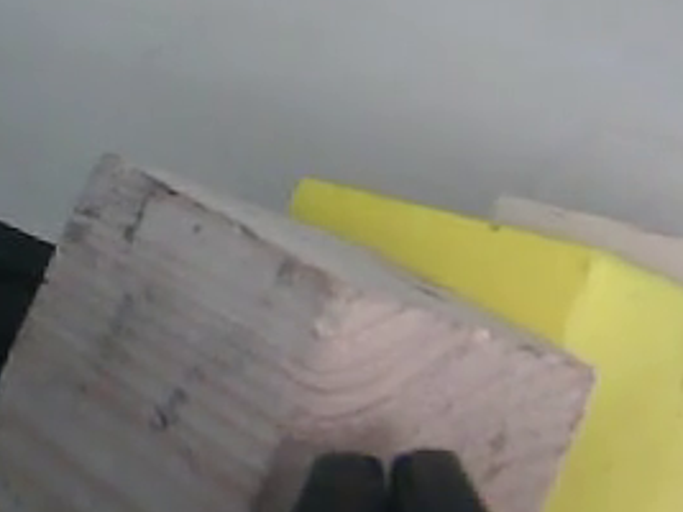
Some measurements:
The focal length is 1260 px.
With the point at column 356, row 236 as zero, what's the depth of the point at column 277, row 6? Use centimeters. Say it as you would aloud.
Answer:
Twenty-five centimetres.
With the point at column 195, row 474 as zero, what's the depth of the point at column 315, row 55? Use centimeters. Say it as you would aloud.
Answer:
Twenty-nine centimetres.
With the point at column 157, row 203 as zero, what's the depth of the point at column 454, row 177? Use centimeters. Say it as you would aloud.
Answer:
Twenty-two centimetres.
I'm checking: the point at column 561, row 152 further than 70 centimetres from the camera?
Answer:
No.
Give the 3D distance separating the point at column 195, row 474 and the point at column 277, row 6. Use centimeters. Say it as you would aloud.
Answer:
Thirty-three centimetres.
